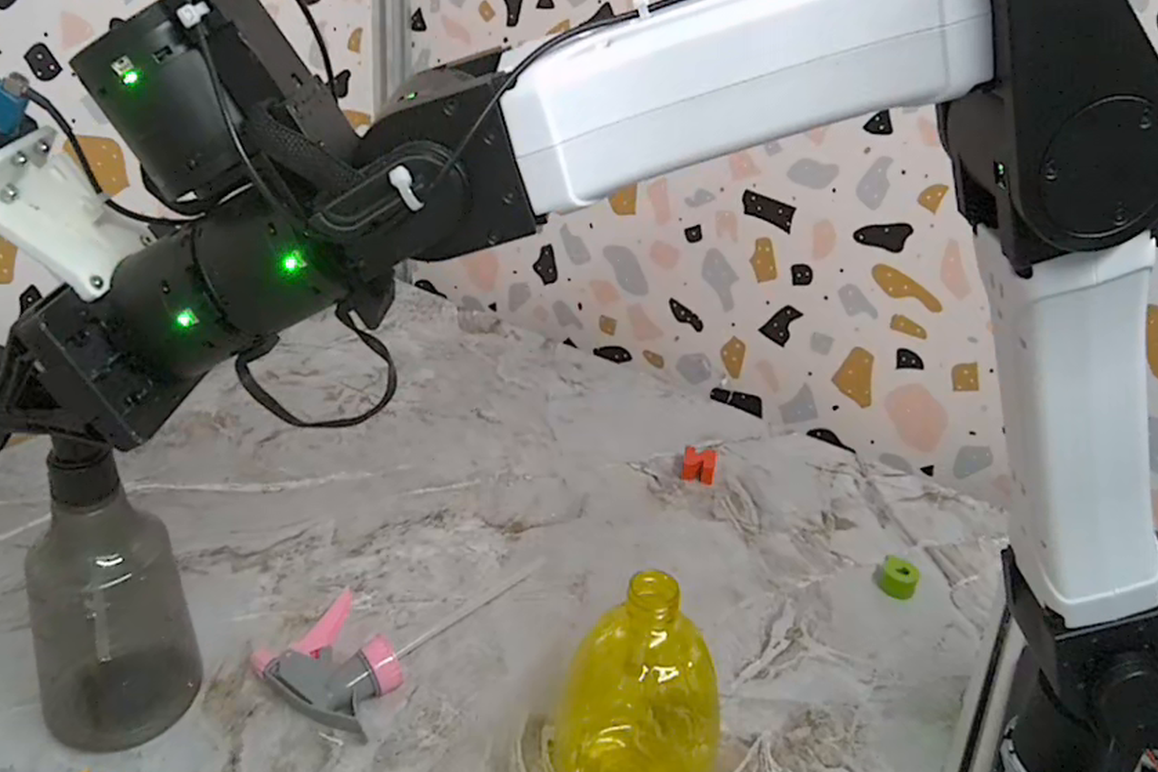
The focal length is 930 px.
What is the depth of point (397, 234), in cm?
34.8
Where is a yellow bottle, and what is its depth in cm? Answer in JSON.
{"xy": [637, 709], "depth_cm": 46.6}
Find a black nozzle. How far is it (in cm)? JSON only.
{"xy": [6, 363], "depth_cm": 41.2}
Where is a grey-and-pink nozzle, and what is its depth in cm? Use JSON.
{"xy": [326, 667], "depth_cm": 55.8}
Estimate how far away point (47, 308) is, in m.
0.378
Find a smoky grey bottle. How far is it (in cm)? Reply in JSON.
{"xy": [116, 623], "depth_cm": 48.4}
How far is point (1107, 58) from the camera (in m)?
0.331
